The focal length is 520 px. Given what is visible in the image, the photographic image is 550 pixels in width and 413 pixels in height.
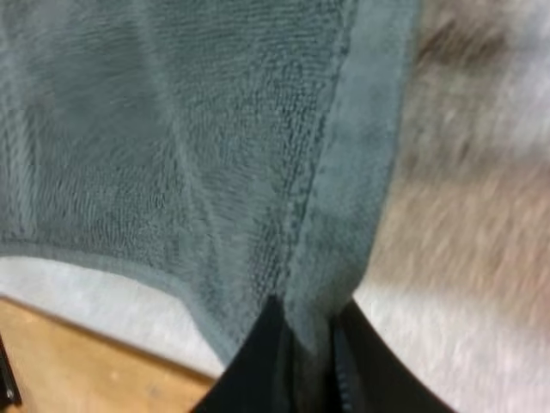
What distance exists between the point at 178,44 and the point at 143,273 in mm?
79

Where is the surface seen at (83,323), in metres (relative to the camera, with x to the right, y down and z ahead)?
(-0.110, 0.061, 0.295)

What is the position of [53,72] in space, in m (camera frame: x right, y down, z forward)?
(-0.078, -0.049, 0.181)

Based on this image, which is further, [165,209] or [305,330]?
[165,209]

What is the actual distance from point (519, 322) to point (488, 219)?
3.0cm

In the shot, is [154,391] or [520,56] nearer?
[520,56]

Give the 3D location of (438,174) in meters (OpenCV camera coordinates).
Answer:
(0.043, -0.011, 0.144)

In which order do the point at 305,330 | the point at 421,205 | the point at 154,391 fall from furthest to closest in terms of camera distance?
the point at 154,391 → the point at 421,205 → the point at 305,330

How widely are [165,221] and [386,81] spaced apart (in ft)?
0.287

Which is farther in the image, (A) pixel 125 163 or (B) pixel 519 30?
(A) pixel 125 163

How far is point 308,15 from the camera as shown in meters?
0.116

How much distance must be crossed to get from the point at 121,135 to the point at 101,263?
5.3cm

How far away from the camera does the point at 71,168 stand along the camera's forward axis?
19.2cm

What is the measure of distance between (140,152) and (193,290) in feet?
0.152

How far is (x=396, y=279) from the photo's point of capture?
0.533ft

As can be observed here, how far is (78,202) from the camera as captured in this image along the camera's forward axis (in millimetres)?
194

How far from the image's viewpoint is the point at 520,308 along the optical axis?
143 millimetres

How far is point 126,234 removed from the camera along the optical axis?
17.9 cm

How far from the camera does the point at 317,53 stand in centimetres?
11.5

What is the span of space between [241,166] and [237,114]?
1.4cm

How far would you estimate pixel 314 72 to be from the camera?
4.59 inches

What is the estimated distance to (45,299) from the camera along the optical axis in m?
0.312

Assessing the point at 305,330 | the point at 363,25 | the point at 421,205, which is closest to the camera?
the point at 305,330
